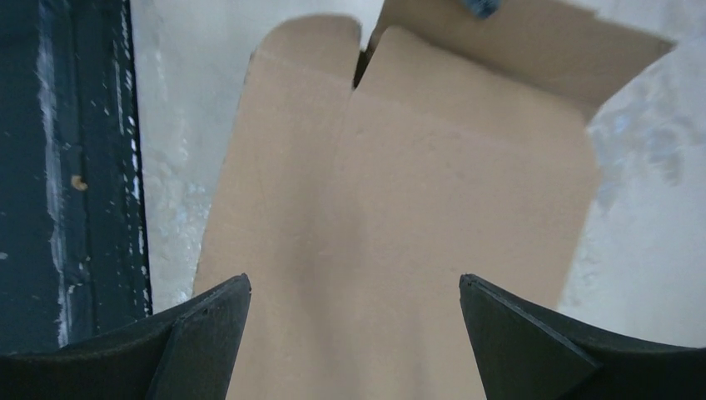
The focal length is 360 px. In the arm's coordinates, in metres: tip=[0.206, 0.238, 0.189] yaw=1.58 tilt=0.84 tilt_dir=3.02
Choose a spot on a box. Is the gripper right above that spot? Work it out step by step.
Box: at (410, 179)
Spot straight below the gripper: (338, 249)
Offset right in the image ~ 0.045 m
Offset up in the image ~ 0.045 m
Image right, in the arm's axes = (cos(yaw), sin(yaw)) = (cos(1.58), sin(1.58)) = (-0.009, 1.000)
Image up, in the arm's axes = (-sin(yaw), cos(yaw)) = (-1.000, -0.009)
Move = offset right * image right + offset up * image up = 0.045 * (-0.009, 1.000) + 0.045 * (-1.000, -0.009) = (-0.045, 0.045) m
New position = tip + move = (0.206, 0.238) + (-0.045, 0.045) = (0.161, 0.283) m
Distance to move = sqrt((-0.045)**2 + 0.045**2) = 0.064 m
Lined up (within 0.02 m)? 0.064 >= 0.02, so no
